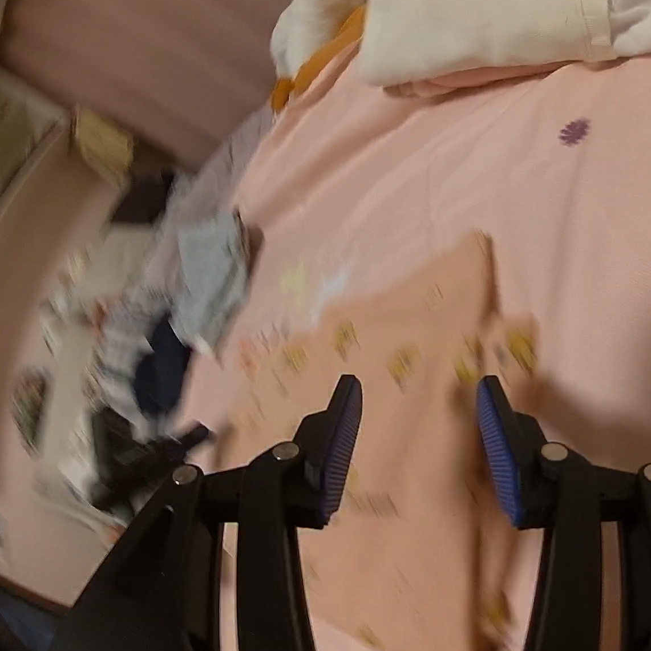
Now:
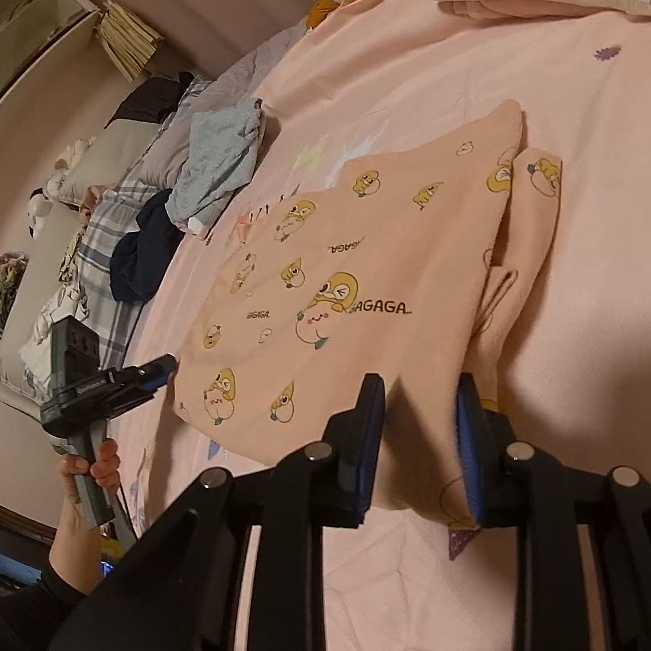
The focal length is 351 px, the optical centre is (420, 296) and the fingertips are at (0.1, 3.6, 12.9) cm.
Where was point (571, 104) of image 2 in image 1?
[541, 225]
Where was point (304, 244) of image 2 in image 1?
[302, 405]
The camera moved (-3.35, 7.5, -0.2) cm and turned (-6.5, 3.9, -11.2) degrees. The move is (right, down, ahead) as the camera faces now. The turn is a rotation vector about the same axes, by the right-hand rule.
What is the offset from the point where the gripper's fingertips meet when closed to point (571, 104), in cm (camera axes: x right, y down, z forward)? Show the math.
Same point in image 1: (541, 225)
Lens distortion: too large to triangulate
Depth ≈ 18.4 cm
Right of the camera ≈ 9.6 cm
Down from the camera ≈ -12.3 cm
Offset = (right, down, depth) - fingertips = (9.6, -12.3, 18.4) - (0.1, 3.6, 12.9) = (9.5, -15.9, 5.5) cm
Between the fingers? no
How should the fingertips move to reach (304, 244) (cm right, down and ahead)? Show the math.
Same point in image 1: (302, 405)
Lens distortion: too large to triangulate
Depth ≈ 26.3 cm
Right of the camera ≈ -9.1 cm
Down from the camera ≈ -4.1 cm
Offset = (right, down, depth) - fingertips = (-9.1, -4.1, 26.3) - (0.1, 3.6, 12.9) = (-9.2, -7.7, 13.4) cm
Between the fingers? no
